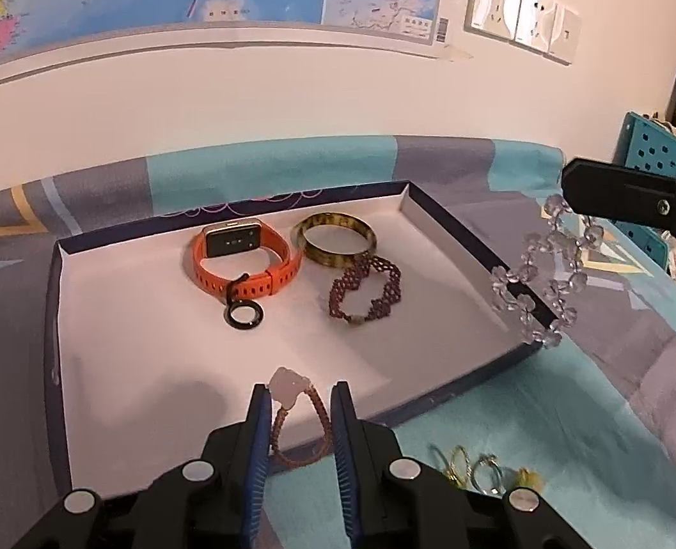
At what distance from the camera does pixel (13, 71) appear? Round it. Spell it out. nineteen centimetres
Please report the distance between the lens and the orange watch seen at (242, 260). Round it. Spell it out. twenty-seven centimetres
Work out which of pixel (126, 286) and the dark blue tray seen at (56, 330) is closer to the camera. the dark blue tray seen at (56, 330)
